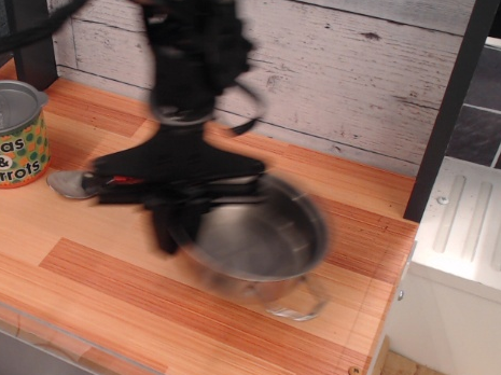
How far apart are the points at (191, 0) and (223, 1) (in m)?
0.027
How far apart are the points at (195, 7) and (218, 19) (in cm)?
2.6
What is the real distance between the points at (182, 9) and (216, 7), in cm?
2.3
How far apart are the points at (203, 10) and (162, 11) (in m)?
0.018
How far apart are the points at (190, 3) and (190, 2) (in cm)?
0.0
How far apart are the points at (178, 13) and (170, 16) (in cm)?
2.1
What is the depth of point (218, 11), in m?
0.294
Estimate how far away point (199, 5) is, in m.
0.279
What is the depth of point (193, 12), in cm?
27.8
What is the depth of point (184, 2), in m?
0.269
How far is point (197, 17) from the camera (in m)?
0.284
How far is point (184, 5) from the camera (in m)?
0.270
